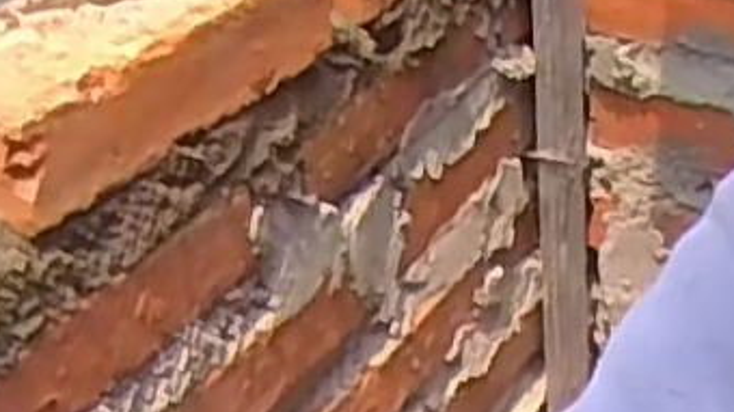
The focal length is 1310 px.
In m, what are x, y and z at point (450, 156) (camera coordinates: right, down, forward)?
(0.046, -0.028, 0.732)

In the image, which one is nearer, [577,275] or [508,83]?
[508,83]

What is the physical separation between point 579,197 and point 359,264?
0.211 metres

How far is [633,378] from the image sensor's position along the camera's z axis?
26.3cm

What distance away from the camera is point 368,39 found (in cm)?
63.5

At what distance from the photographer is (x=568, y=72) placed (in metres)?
0.770

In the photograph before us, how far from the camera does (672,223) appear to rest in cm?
82.2

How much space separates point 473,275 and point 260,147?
0.240 metres

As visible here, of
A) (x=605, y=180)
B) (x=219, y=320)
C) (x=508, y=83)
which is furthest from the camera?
(x=605, y=180)

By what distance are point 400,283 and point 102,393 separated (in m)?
0.227

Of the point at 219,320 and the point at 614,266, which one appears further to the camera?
the point at 614,266

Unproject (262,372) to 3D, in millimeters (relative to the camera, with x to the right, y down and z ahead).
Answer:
(-49, 78, 623)

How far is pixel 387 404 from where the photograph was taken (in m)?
0.733

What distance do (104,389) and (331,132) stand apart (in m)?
0.166

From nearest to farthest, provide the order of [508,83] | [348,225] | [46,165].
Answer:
[46,165] < [348,225] < [508,83]

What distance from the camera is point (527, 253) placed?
0.832m

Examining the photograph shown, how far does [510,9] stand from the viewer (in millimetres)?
739

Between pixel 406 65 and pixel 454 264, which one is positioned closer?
pixel 406 65

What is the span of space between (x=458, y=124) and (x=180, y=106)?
0.228m

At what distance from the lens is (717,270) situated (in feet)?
0.908

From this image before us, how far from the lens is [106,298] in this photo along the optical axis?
523 millimetres

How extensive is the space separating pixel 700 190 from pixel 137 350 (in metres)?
0.400

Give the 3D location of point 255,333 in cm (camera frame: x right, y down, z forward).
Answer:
(-5.1, 5.9, 61.2)
